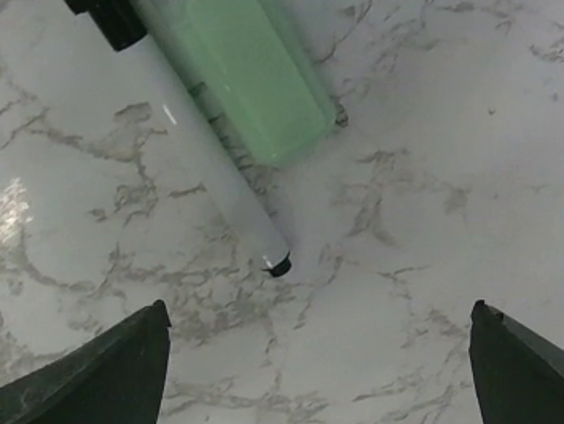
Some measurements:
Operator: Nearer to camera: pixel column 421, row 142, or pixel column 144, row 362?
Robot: pixel column 144, row 362
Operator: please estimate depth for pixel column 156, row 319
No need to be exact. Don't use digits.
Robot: one hundred forty-two millimetres
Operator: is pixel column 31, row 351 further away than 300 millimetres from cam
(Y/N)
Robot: N
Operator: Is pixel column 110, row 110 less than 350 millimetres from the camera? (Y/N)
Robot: Y
